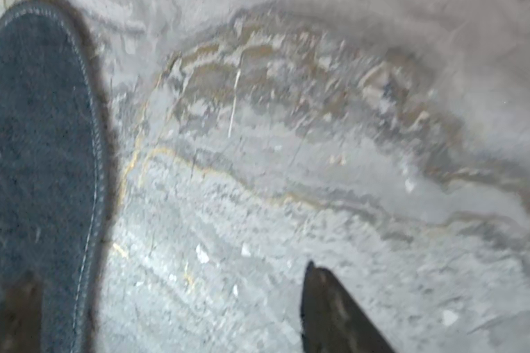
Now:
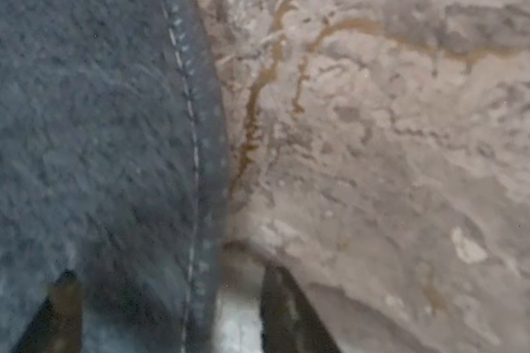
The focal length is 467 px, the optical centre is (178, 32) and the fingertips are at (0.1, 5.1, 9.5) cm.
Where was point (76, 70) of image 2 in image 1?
[54, 149]
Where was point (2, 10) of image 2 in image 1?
[28, 119]
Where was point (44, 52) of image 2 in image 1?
[42, 139]
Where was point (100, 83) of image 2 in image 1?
[62, 156]
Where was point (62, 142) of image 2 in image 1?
[43, 179]
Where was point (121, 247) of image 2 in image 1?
[59, 232]
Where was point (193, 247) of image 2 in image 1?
[89, 235]
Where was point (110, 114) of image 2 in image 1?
[63, 170]
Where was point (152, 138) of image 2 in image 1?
[79, 183]
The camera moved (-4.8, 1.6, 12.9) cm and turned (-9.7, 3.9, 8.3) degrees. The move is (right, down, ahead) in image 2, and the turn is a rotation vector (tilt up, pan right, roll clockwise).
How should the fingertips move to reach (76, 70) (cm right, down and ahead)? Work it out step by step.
Same point in image 1: (54, 149)
Lens distortion: small, but non-square pixels can throw off triangulation
Depth by eye ≈ 9.2 cm
Right of the camera = (x - centre x) * depth / focal length = (76 - 178) * 9.2 / 467 = -2.0 cm
Down from the camera = (y - centre y) * depth / focal length = (70 - 32) * 9.2 / 467 = 0.7 cm
Offset = (right, down, depth) - fingertips = (-2.0, 0.7, 9.2) - (0.1, 5.1, 9.5) = (-2.1, -4.4, -0.3) cm
Between the fingers? no
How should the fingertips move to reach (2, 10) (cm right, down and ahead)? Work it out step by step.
Same point in image 1: (28, 119)
Lens distortion: small, but non-square pixels can throw off triangulation
Depth by eye ≈ 9.4 cm
Right of the camera = (x - centre x) * depth / focal length = (2 - 178) * 9.4 / 467 = -3.5 cm
Down from the camera = (y - centre y) * depth / focal length = (10 - 32) * 9.4 / 467 = -0.4 cm
Offset = (right, down, depth) - fingertips = (-3.5, -0.4, 9.4) - (0.1, 5.1, 9.5) = (-3.6, -5.5, -0.1) cm
Between the fingers? no
